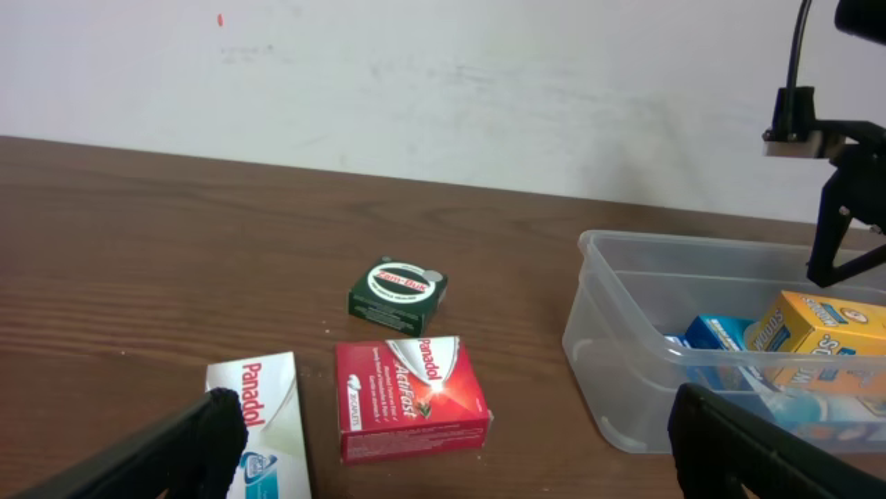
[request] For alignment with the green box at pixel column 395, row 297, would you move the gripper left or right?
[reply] left
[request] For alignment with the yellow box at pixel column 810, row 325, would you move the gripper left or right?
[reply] right
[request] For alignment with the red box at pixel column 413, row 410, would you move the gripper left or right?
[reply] left
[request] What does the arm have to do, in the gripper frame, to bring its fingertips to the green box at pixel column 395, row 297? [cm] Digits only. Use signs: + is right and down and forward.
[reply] (-4.1, 11.7, 23.3)
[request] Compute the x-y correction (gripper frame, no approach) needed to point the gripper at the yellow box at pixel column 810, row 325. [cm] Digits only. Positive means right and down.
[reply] (24.5, 10.4)
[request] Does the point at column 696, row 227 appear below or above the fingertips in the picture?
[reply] above
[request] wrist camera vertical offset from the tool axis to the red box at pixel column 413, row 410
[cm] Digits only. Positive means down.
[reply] 12.6
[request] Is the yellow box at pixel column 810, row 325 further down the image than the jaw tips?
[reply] no
